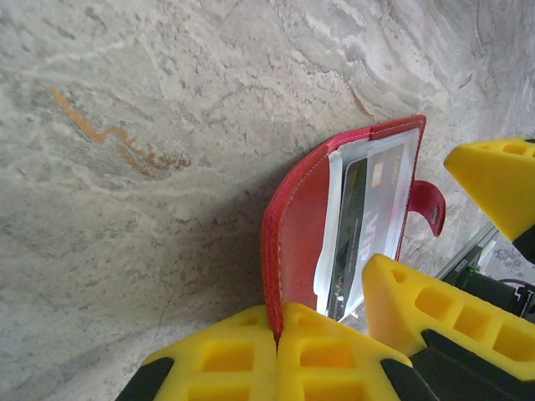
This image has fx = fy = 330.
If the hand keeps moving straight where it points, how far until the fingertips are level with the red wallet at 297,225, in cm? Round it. Around 2 cm.
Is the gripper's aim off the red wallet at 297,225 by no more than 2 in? Yes.
